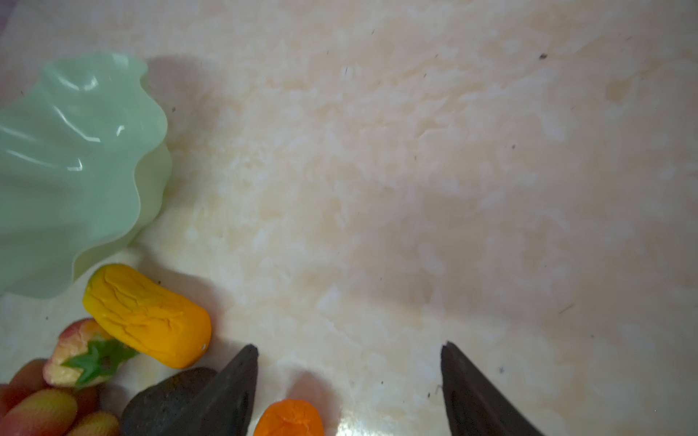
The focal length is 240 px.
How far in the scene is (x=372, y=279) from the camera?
19.7cm

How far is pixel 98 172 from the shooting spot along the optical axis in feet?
0.93

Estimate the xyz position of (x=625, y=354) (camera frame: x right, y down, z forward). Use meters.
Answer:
(0.175, 0.081, 0.153)

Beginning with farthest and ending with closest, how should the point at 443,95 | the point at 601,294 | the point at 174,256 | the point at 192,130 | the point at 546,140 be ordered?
1. the point at 192,130
2. the point at 174,256
3. the point at 443,95
4. the point at 546,140
5. the point at 601,294

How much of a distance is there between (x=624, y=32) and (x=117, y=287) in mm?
461

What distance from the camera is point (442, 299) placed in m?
0.18

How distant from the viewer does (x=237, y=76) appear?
0.912ft

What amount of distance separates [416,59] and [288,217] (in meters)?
0.19

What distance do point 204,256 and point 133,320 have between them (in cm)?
6.7

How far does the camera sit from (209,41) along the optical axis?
0.30 meters

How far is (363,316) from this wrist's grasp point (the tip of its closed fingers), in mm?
101

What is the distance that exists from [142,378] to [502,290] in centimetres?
31.4

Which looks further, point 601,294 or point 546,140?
point 546,140

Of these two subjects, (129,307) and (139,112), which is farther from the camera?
(139,112)

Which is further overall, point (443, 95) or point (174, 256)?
point (174, 256)

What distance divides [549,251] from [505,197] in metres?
0.05

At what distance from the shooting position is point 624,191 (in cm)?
17.3

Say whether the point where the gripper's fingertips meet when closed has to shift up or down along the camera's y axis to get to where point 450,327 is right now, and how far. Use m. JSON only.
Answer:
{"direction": "down", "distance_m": 0.024}

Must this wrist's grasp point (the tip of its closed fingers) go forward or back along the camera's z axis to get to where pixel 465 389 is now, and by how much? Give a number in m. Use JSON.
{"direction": "back", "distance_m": 0.021}

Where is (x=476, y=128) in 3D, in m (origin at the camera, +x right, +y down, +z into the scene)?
(0.109, -0.070, 0.206)

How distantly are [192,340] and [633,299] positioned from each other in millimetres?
312

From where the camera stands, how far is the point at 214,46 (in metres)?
0.30

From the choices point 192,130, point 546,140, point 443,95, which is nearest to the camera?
point 546,140

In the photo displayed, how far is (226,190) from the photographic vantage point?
0.25 metres

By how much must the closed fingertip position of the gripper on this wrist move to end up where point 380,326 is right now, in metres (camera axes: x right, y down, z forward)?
(0.027, 0.028, 0.094)

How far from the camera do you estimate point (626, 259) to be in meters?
0.16

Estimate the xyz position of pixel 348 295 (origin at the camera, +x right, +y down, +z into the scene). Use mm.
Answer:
(2, 59, 198)
